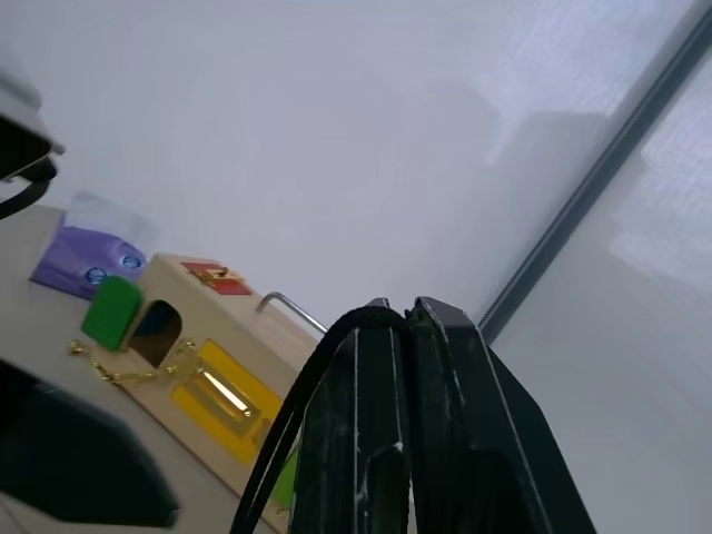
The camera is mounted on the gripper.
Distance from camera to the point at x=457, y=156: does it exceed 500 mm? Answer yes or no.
Yes.
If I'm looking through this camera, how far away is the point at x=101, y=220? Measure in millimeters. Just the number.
516
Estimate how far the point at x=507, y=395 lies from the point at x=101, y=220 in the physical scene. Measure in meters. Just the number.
0.560
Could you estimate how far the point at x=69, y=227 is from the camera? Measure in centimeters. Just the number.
49.1
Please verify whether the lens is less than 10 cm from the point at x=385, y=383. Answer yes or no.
Yes.
